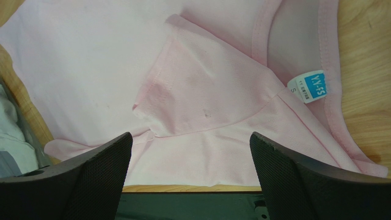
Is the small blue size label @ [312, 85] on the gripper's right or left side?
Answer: right
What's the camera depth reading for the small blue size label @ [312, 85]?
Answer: about 0.169 m
